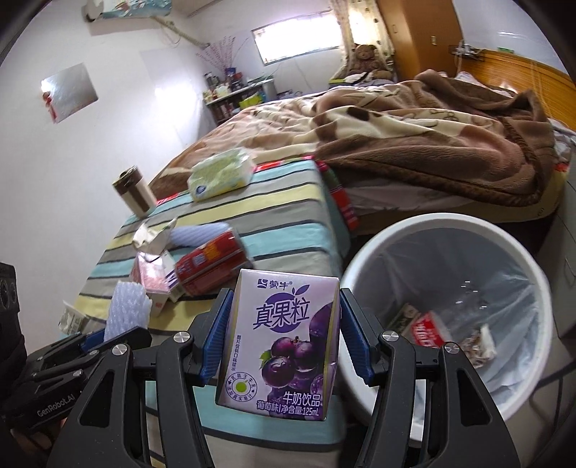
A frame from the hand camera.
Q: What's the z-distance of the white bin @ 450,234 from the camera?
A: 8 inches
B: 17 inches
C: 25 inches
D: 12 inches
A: A: 8 inches
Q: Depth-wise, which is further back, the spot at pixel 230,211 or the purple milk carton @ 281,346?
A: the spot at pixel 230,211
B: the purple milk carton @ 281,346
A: A: the spot at pixel 230,211
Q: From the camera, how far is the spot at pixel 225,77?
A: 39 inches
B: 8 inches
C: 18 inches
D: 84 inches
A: D: 84 inches
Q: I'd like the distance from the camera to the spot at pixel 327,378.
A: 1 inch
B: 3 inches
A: B: 3 inches
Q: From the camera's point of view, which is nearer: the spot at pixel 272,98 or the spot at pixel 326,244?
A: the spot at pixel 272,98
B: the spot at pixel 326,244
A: B: the spot at pixel 326,244
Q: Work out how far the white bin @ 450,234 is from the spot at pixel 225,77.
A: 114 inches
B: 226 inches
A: A: 114 inches
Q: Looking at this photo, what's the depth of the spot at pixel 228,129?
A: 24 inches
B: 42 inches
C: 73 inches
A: B: 42 inches
